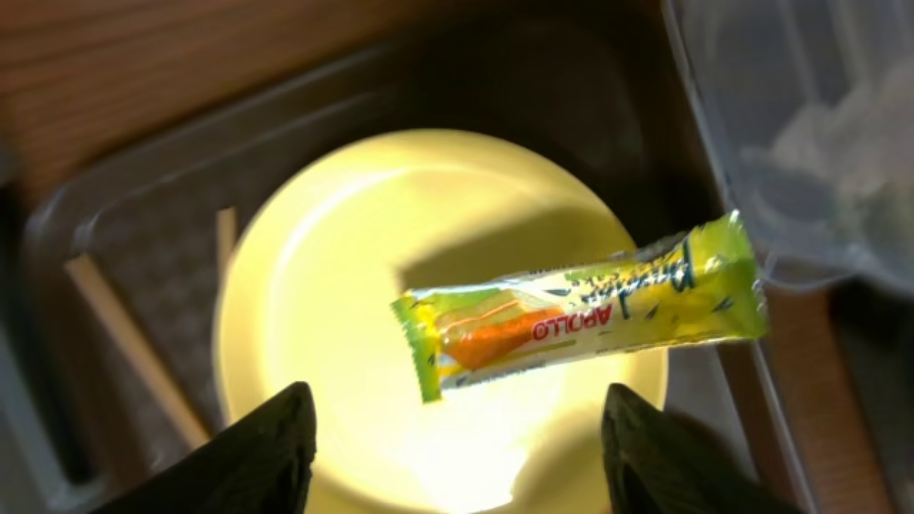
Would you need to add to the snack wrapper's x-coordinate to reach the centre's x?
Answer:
No
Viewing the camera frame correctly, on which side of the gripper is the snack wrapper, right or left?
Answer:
Right
